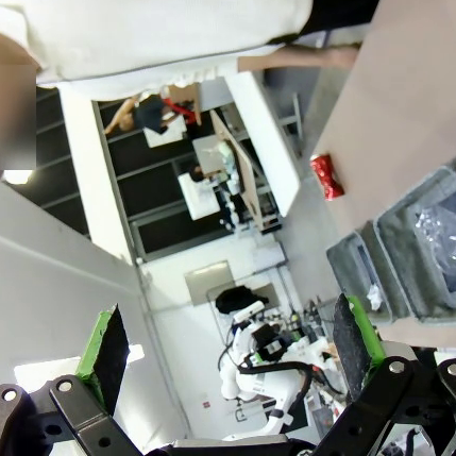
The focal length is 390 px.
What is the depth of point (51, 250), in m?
3.218
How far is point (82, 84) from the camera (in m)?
0.660
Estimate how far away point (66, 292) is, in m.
3.207
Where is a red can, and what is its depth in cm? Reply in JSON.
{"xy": [321, 163], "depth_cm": 99.3}
